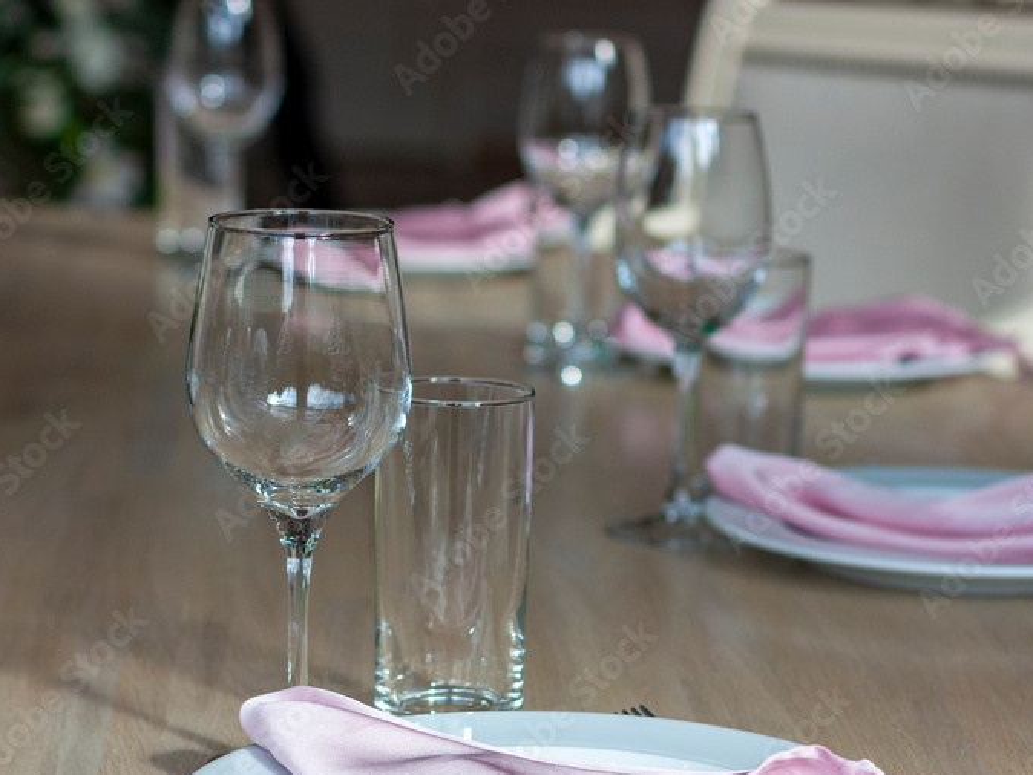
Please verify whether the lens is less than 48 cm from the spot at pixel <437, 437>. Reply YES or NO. NO
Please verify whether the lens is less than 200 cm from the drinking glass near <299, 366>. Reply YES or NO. YES
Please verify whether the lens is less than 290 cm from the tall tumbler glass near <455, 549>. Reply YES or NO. YES
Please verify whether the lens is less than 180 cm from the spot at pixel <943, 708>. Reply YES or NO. YES
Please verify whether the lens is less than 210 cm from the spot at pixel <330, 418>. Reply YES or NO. YES
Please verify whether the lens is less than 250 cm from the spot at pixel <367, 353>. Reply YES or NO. YES
